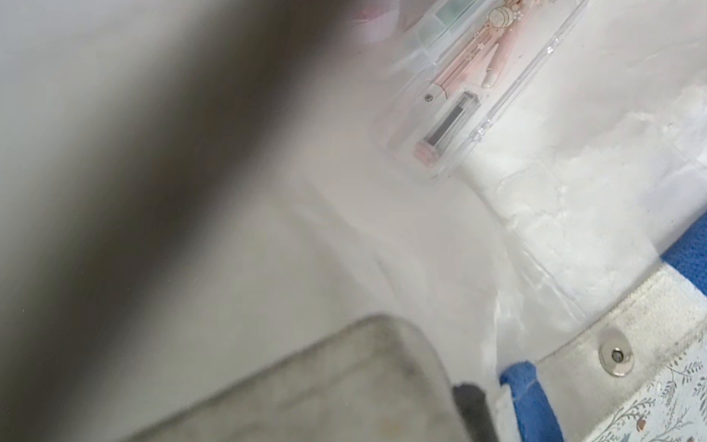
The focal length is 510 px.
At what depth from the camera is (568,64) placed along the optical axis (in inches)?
8.08

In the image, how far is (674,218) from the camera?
0.165 metres

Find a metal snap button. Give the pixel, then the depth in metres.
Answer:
(615, 358), 0.160 metres

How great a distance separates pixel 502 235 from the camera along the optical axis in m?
0.199

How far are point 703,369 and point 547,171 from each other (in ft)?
1.197

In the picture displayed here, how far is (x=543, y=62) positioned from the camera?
0.689 ft

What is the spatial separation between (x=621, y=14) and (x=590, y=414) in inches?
5.98

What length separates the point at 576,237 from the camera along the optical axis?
0.602 ft

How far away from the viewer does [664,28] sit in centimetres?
18.6

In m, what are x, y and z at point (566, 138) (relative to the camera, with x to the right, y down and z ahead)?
(0.088, -0.032, 0.199)

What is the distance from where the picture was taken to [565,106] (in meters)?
0.202

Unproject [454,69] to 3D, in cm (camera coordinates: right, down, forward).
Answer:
(4.3, -6.1, 21.1)

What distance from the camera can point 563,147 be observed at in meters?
0.198

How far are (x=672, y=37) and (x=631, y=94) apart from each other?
29 mm

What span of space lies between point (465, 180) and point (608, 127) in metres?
0.063
